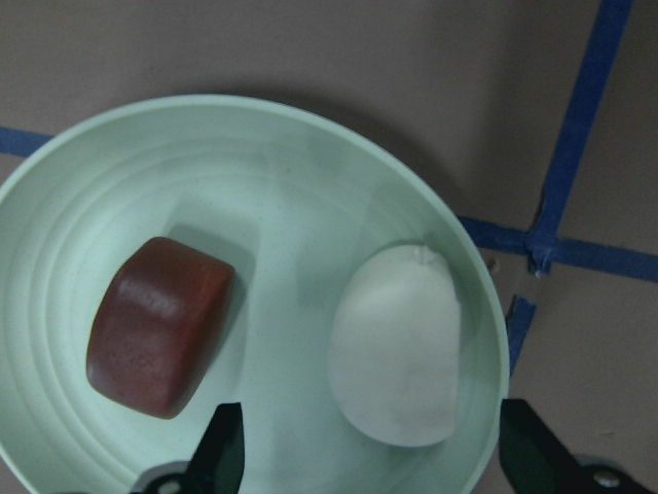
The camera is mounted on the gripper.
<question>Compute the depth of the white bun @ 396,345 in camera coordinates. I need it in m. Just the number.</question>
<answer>0.154</answer>
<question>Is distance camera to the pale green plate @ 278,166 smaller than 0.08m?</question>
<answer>No.</answer>
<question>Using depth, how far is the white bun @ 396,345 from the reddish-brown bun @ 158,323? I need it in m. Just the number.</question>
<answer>0.077</answer>
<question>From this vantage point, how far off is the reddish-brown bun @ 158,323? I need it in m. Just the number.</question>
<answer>0.153</answer>
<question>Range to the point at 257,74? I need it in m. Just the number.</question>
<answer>0.166</answer>
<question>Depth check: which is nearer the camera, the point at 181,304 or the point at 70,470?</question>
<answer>point at 181,304</answer>
